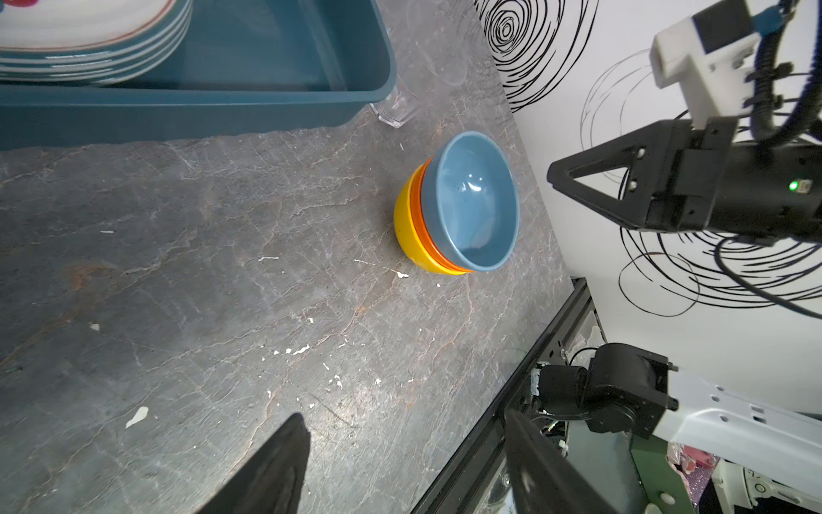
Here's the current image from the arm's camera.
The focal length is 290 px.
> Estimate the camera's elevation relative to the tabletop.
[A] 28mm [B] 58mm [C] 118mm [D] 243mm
D
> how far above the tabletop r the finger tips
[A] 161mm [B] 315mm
A
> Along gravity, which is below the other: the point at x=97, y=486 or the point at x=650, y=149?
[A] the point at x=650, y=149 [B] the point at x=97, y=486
B
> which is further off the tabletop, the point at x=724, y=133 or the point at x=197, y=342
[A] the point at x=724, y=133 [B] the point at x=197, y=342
A
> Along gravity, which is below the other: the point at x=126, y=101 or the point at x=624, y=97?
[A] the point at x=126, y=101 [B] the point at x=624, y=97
A
